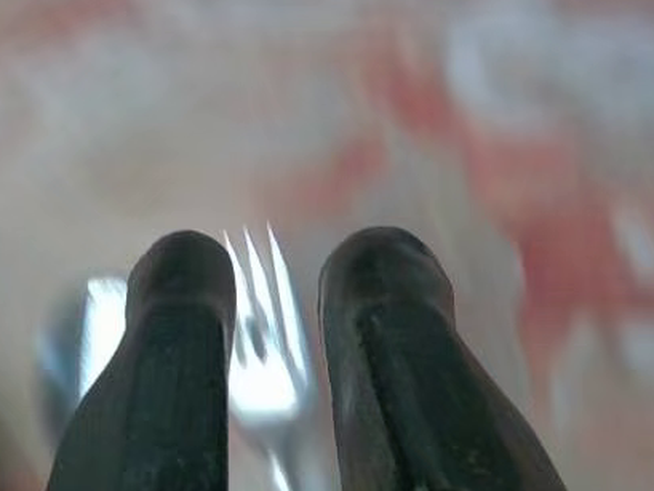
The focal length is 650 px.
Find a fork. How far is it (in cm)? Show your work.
Pixel: (272, 384)
Opposite edges: (242, 428), (312, 424)
Size in pixels = √((312 - 242)² + (428 - 424)²) = 70 px
True size ≈ 1.6 cm
Depth = focal length × true size / size in pixels = 650 × 1.6 / 70 = 14.9 cm
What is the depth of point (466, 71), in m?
0.229
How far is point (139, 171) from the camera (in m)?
0.227
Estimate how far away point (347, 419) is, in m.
0.076
